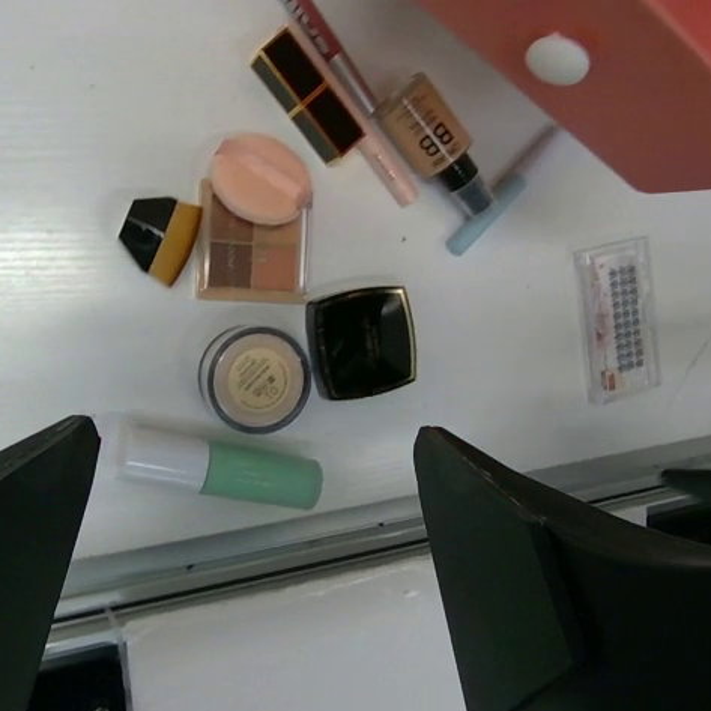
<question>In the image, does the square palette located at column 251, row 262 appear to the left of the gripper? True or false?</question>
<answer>true</answer>
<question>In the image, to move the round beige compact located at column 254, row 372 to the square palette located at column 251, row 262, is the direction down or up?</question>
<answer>up</answer>
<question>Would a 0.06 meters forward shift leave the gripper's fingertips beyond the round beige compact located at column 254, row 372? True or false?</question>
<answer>false</answer>
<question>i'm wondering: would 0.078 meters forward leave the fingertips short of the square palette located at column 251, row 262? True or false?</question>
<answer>true</answer>
